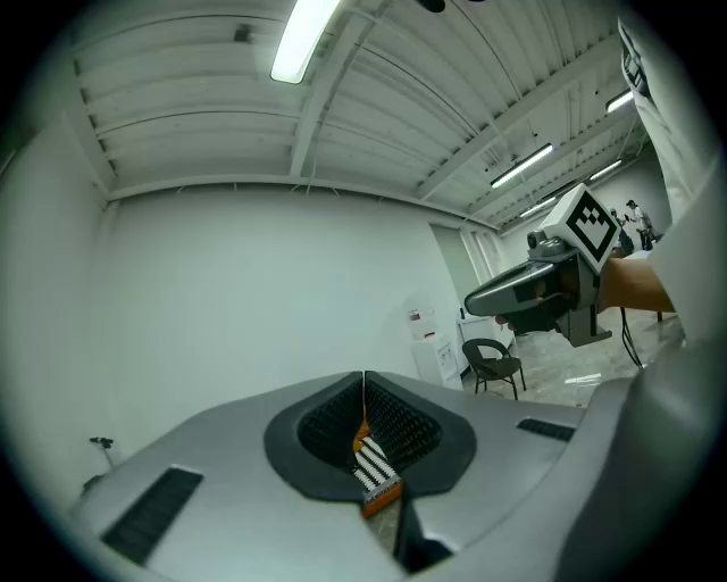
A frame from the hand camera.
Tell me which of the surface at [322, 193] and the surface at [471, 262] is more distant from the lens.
the surface at [471, 262]

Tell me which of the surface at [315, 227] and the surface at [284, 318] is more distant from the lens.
the surface at [315, 227]

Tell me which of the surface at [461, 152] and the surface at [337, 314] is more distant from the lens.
the surface at [461, 152]

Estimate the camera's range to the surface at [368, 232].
227 centimetres

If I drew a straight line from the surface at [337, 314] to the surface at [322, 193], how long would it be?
158 centimetres

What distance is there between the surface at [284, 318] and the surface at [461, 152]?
327 centimetres

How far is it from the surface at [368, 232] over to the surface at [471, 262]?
346 centimetres

